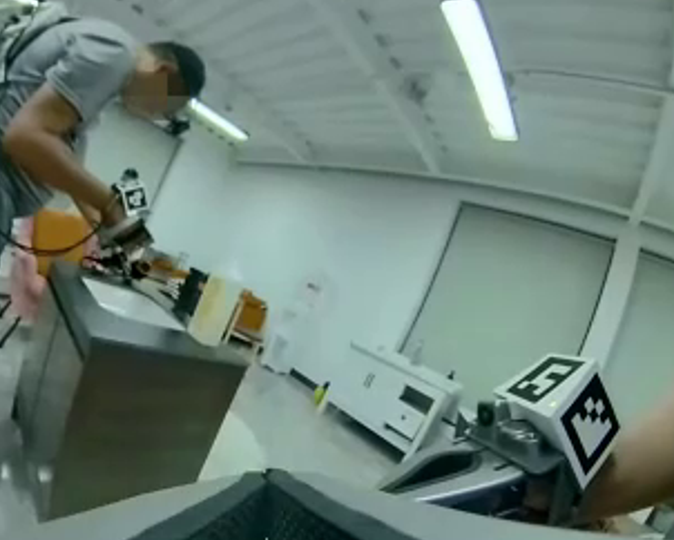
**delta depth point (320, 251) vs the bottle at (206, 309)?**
3.37 m

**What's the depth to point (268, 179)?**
5.13 m

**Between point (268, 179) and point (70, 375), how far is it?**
4.84 m

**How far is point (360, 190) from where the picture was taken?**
4.24 m

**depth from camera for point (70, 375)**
0.60 m

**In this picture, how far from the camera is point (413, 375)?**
2.76 m

